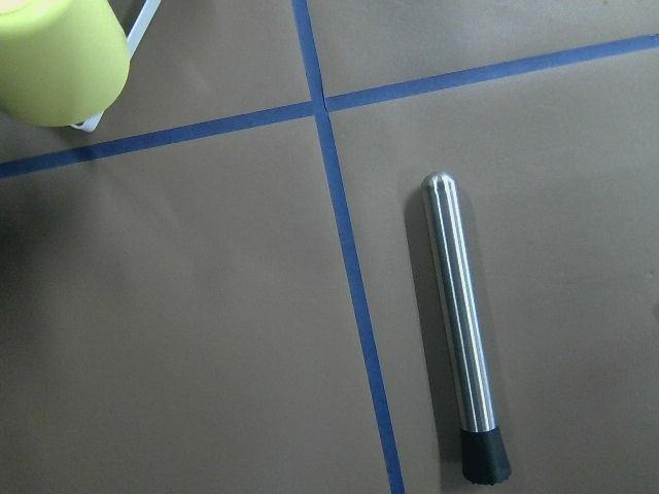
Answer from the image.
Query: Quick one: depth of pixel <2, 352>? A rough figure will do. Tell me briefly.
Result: Estimated at 0.32 metres.
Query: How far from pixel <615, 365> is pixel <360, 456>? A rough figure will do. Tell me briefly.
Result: 0.19 metres or so.
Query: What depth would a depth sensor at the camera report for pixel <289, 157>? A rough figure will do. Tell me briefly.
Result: About 0.32 metres.
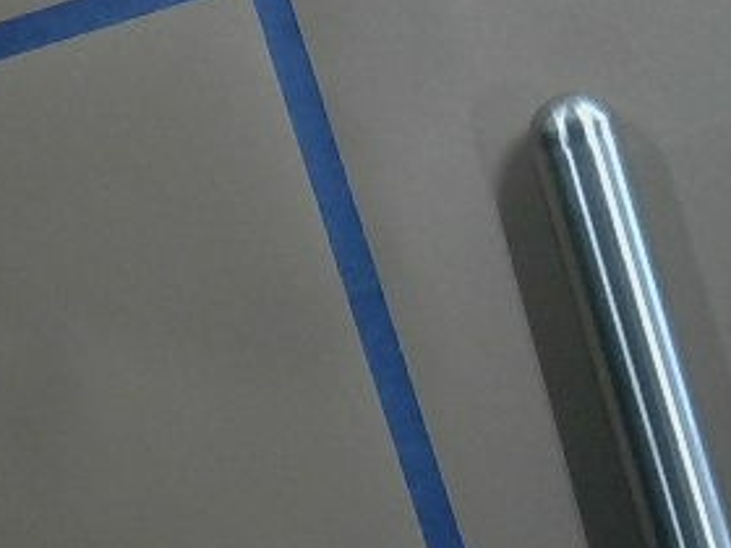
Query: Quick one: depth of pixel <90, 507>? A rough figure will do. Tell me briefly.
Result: Estimated at 0.34 metres.
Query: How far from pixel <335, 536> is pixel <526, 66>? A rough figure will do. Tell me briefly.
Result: 0.14 metres or so.
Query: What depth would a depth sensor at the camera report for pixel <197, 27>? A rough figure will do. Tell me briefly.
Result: About 0.33 metres.
